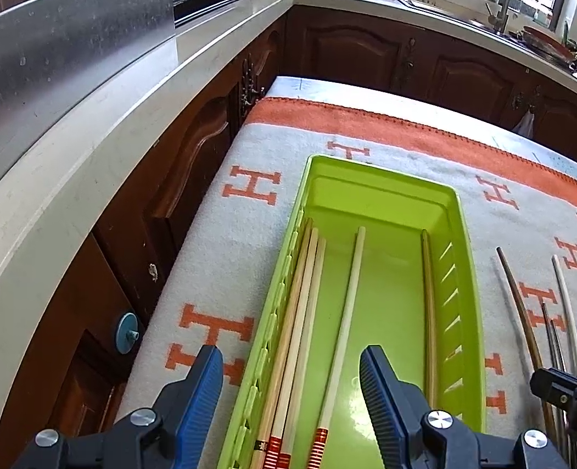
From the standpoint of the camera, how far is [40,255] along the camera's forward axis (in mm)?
123

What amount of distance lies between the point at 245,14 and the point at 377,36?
499 millimetres

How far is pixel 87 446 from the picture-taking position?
0.062 metres

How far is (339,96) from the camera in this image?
17.44 inches

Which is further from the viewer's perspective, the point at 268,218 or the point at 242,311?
the point at 268,218

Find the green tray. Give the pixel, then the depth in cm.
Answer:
[377, 171], 24.4 cm

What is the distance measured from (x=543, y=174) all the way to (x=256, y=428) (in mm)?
485

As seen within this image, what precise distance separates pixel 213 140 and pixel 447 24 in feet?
2.372

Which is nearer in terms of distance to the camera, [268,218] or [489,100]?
[268,218]

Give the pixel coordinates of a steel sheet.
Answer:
[4, 105]

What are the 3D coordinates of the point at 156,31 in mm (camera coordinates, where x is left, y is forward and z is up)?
(129, 275, 207)

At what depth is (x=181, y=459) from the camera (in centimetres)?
6.5

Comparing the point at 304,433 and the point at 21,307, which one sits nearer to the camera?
the point at 21,307

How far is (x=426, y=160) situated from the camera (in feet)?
1.134

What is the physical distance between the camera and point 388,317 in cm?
20.8

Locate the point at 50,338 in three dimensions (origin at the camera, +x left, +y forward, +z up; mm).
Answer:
(140, 156, -57)

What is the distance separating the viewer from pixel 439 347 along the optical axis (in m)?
0.187

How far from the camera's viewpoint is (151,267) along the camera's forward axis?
0.295m

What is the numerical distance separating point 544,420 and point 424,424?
0.610ft

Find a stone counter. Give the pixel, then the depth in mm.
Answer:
(42, 236), 124 mm
